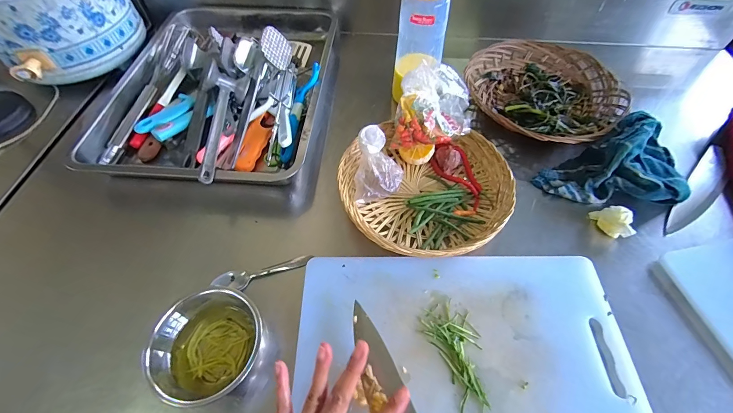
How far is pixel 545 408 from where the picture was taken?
0.328 m

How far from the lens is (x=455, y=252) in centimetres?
39.2

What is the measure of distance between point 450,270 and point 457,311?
0.050 m

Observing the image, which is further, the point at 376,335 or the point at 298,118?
the point at 298,118

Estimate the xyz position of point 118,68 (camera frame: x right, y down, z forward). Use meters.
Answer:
(-0.467, -0.259, 0.629)

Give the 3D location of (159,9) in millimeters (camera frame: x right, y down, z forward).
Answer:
(-454, -432, 731)

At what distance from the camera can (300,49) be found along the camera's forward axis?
64.6 centimetres

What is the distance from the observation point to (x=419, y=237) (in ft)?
1.415

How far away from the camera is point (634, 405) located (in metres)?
0.326

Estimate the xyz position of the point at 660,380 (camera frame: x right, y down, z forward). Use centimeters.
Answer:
(30.9, 18.3, 35.0)

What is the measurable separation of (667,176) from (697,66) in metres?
0.442

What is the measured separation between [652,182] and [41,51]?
93.5 centimetres

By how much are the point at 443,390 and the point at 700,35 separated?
0.819 metres

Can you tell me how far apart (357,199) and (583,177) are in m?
0.325

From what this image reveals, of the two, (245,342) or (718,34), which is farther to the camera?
(718,34)

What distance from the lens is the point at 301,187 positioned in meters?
0.541

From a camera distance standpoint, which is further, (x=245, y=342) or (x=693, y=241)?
(x=693, y=241)

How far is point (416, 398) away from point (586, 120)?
48.5cm

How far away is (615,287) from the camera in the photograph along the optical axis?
1.359 ft

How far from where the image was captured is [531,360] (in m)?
0.352

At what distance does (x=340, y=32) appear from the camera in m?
0.760

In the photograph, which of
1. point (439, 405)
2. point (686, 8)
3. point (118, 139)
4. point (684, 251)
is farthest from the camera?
point (686, 8)

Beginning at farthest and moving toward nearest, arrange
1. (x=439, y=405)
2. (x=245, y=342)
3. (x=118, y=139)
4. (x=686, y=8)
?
(x=686, y=8) > (x=118, y=139) > (x=245, y=342) > (x=439, y=405)
